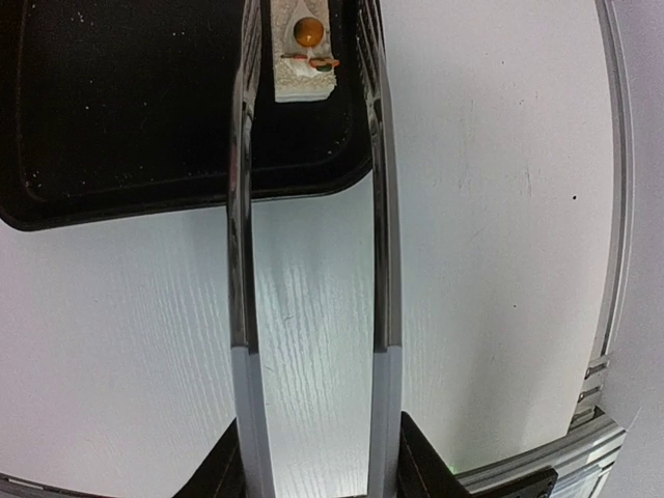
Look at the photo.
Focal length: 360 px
the black tray at pixel x=126, y=126 left-right relation to gripper	Left.
vertical aim offset for the black tray at pixel x=126, y=126, gripper frame	Up: 7.4 cm.
gripper tip distance to the orange ball at pixel x=308, y=32	15.3 cm.
